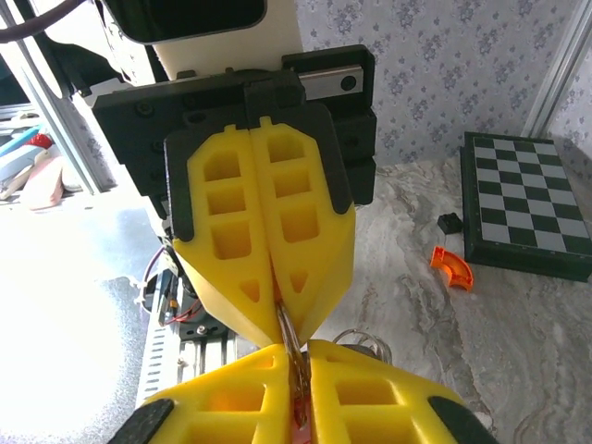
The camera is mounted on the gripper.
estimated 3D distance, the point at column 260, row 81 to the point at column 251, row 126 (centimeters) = 2.1
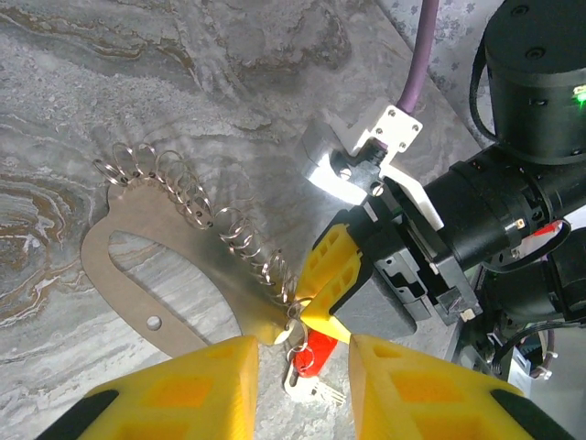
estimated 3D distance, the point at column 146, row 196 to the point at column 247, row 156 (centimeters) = 9.0
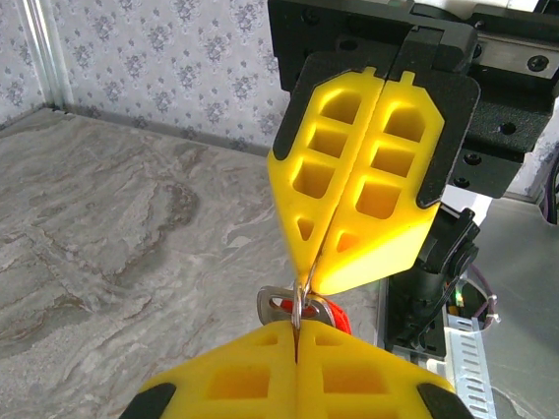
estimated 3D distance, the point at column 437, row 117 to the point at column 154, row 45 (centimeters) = 76.3
